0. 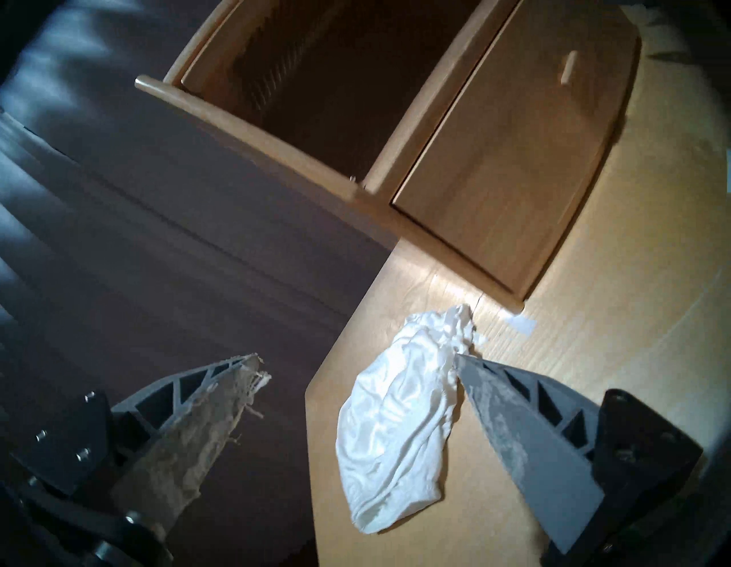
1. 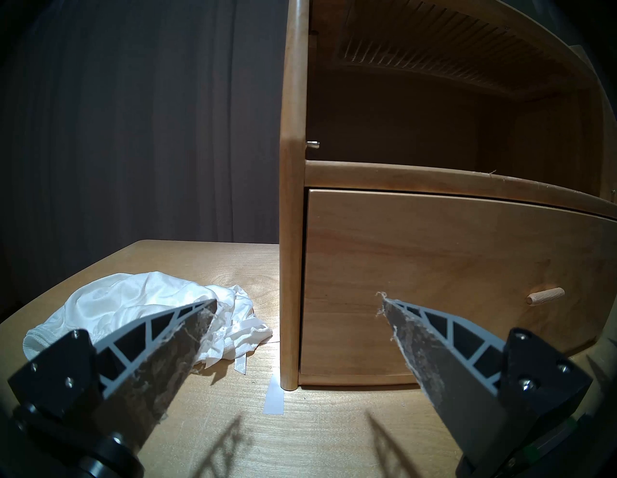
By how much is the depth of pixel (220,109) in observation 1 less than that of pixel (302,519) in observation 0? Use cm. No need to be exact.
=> 44
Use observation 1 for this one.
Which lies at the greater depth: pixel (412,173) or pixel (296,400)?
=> pixel (296,400)
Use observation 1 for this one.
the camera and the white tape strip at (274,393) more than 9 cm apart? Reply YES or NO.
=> YES
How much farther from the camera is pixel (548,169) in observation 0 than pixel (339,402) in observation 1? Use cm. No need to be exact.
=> 5
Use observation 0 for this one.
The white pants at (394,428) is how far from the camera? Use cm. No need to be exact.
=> 27
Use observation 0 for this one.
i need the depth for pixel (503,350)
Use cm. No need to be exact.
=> 24
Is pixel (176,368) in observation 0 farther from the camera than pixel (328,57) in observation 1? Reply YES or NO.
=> YES
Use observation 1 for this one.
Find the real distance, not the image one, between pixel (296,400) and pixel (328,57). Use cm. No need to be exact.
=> 39
